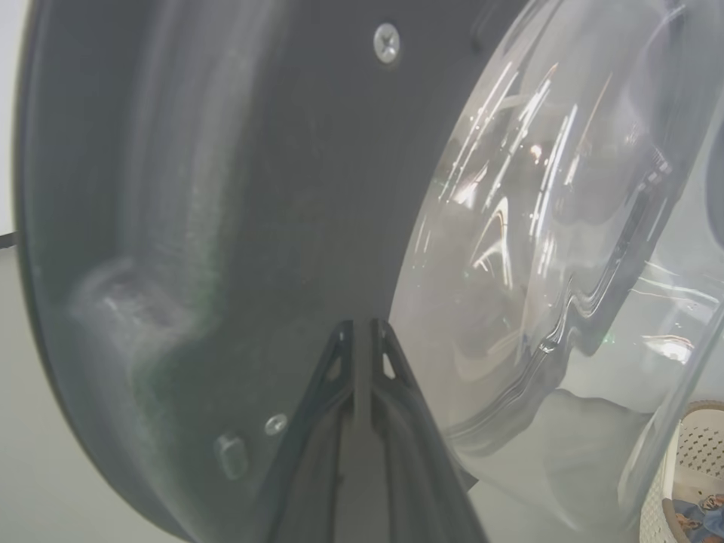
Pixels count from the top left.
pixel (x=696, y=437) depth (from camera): 48 cm
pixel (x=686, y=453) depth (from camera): 50 cm
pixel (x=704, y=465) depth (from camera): 50 cm
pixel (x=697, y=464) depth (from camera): 50 cm
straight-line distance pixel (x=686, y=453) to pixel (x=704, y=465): 3 cm
